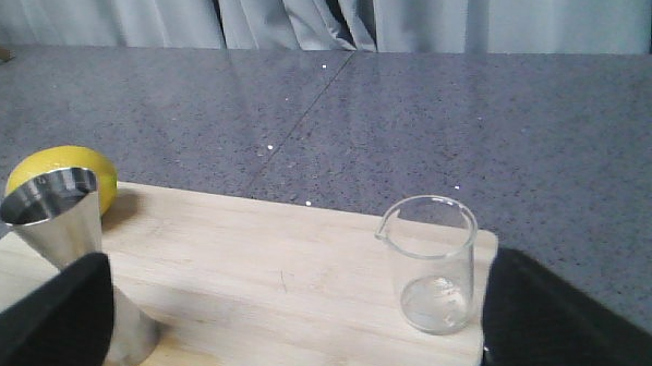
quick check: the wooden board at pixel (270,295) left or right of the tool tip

left

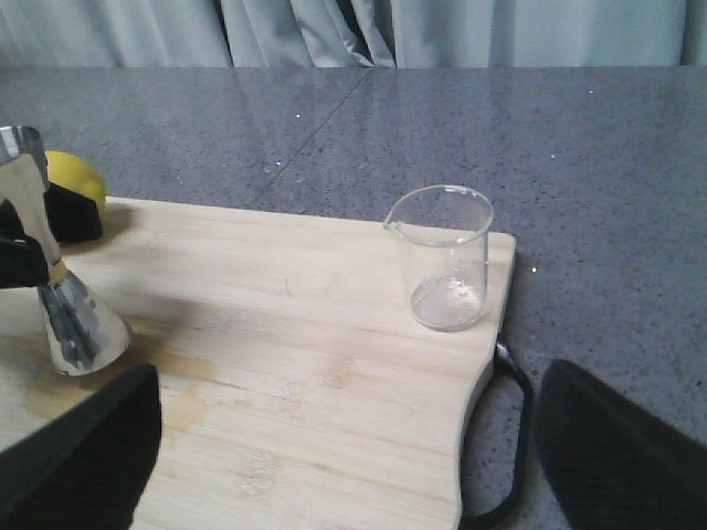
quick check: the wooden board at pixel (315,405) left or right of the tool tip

left

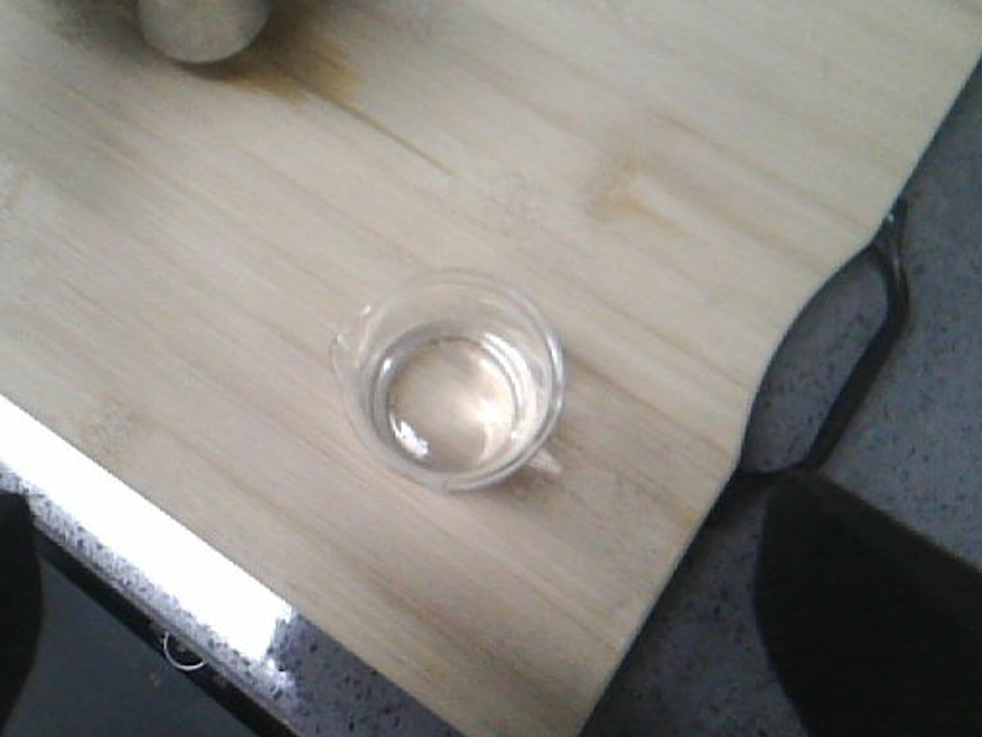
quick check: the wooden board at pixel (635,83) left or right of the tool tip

right

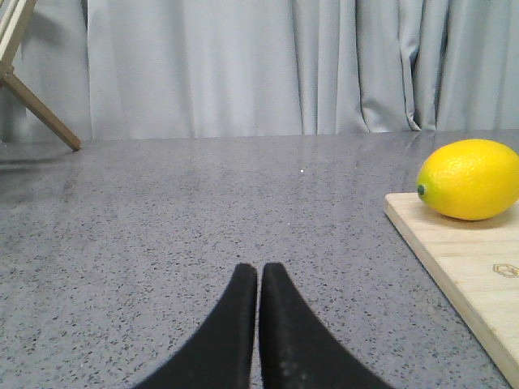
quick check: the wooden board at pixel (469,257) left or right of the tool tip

right

